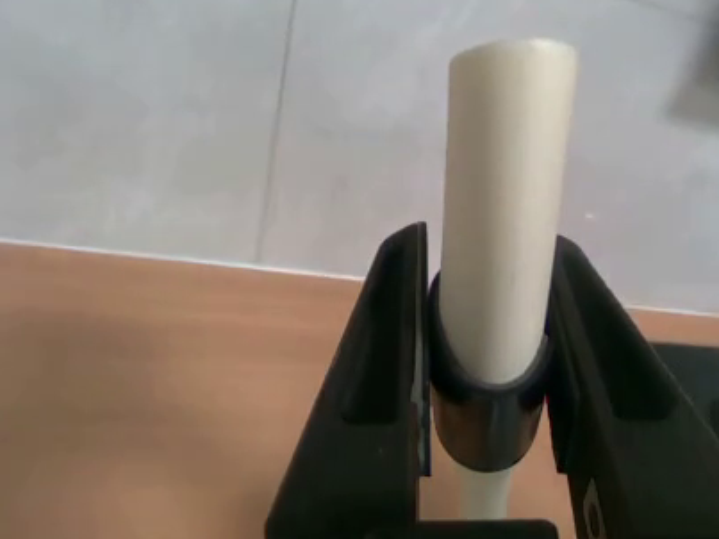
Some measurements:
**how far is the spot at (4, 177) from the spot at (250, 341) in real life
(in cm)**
24.5 cm

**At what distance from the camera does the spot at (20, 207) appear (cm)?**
54.9 cm

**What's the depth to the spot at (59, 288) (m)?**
0.528 m

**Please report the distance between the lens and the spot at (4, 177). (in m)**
0.527 m

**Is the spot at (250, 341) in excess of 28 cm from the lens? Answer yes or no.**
yes

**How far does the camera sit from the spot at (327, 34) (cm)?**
45.2 cm

